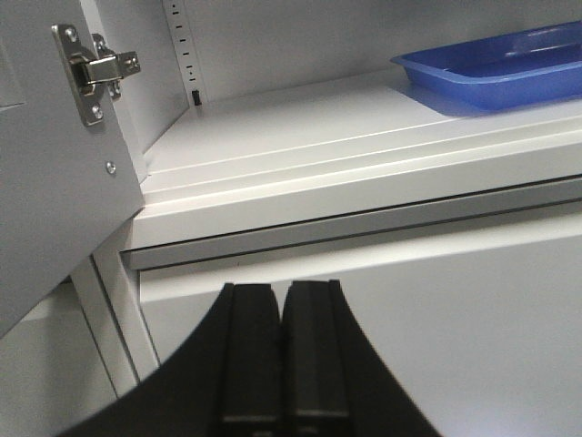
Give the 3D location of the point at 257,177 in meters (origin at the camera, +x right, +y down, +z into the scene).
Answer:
(-0.017, -0.016, 0.336)

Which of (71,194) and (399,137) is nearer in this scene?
(71,194)

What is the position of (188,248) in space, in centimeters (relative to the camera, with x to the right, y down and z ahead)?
(-6.7, 3.7, 32.9)

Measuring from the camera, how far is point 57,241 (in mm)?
232

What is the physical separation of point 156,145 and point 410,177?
0.998ft

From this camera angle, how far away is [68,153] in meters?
0.25

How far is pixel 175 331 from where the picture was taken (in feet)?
1.16

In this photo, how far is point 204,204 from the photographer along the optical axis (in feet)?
1.06

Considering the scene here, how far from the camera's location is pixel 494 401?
37.2 cm

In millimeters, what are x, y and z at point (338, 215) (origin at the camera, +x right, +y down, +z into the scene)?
(42, 13, 323)

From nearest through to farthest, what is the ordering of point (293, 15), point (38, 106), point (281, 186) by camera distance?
1. point (38, 106)
2. point (281, 186)
3. point (293, 15)

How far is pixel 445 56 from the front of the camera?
0.58 m

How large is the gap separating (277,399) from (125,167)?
266 millimetres

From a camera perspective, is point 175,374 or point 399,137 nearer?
point 175,374

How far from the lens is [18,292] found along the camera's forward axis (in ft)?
0.66

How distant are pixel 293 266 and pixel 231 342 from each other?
0.25m

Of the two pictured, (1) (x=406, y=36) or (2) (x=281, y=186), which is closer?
(2) (x=281, y=186)

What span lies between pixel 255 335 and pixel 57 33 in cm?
23.3

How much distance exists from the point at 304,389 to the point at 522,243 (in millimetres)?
298

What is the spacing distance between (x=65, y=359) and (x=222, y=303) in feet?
1.06

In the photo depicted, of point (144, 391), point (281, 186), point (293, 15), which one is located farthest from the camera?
point (293, 15)

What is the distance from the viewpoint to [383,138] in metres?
0.37

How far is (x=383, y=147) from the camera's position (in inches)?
13.52
